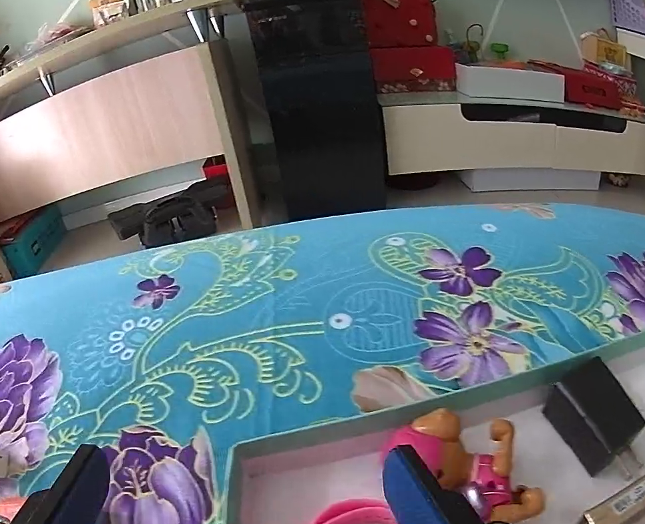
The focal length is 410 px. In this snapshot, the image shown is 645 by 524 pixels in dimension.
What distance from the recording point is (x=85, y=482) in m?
0.077

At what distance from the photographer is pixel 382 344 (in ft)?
0.843

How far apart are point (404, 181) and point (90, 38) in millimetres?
1058

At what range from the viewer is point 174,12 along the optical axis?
709mm

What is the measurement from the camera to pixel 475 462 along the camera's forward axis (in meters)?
0.157

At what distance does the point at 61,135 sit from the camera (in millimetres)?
1199

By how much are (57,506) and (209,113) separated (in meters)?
1.357

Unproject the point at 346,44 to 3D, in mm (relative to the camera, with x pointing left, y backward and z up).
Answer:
(-94, -1039, 614)

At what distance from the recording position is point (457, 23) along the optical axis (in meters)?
1.340

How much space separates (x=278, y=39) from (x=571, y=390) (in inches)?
43.36

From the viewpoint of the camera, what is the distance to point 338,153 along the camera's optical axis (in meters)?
1.218

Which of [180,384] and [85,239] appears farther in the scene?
[85,239]

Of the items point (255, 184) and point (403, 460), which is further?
point (255, 184)

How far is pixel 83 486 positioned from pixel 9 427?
22.9 centimetres

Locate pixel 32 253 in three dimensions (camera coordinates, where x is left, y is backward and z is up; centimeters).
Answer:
(110.4, -130.1, 7.9)

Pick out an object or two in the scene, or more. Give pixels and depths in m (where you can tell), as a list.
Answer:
- box [466,403]: 0.190 m
- pink toy dog [466,456]: 0.158 m
- gold lighter [633,500]
- black charger [593,416]

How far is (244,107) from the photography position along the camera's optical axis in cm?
132.2

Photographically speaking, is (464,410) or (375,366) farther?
(375,366)
